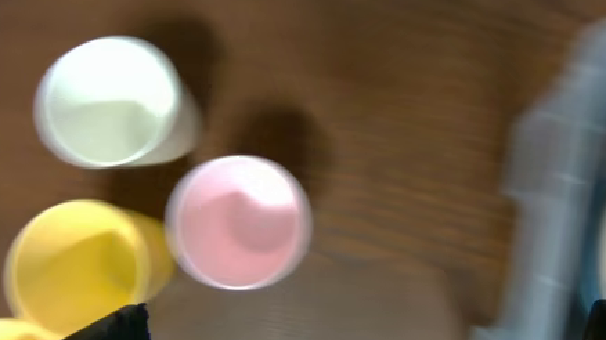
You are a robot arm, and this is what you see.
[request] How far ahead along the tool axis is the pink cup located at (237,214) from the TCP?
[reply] About 8.4 inches along the axis.
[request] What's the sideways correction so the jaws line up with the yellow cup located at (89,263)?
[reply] That's 7.3 inches left.
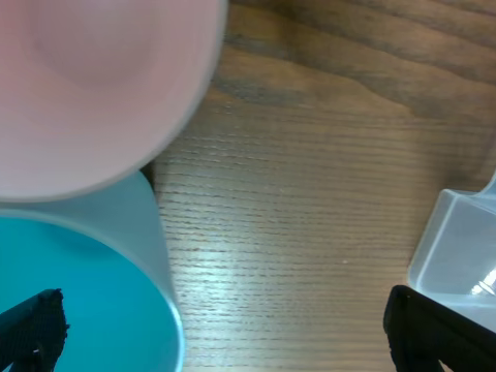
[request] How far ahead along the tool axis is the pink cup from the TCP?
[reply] About 2.8 inches along the axis.
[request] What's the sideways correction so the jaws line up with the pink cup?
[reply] That's 1.7 inches left.
